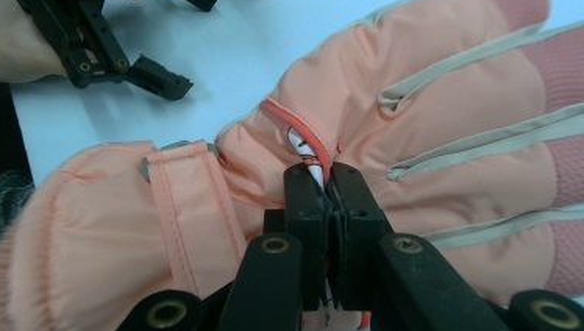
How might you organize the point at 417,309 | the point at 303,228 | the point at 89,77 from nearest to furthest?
the point at 417,309
the point at 303,228
the point at 89,77

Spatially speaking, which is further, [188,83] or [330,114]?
[188,83]

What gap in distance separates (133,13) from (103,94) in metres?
0.087

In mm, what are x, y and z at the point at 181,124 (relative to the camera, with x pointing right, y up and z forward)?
(-81, 30, 250)

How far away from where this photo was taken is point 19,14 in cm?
23.1

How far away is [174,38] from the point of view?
0.286 m

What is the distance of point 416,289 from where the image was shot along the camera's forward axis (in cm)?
5.9

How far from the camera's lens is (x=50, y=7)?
0.689 ft

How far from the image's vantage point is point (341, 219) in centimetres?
8.3

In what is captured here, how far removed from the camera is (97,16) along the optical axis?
0.728 ft

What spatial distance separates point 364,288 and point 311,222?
0.78 inches

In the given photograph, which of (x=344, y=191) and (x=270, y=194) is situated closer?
(x=344, y=191)

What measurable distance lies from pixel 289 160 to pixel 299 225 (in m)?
0.049

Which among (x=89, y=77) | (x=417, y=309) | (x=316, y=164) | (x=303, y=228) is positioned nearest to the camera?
(x=417, y=309)

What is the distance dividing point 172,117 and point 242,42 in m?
0.084

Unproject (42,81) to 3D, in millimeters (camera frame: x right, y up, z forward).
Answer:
(-208, 70, 280)

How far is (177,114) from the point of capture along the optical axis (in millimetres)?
254

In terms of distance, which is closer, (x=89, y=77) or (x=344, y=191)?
(x=344, y=191)

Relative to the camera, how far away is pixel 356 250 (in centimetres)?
7.8

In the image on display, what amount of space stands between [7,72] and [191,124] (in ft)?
0.471

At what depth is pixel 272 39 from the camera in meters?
0.275

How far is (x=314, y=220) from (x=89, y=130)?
24.1 centimetres

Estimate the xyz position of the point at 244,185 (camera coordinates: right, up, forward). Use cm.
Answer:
(-1.8, -0.7, 12.7)
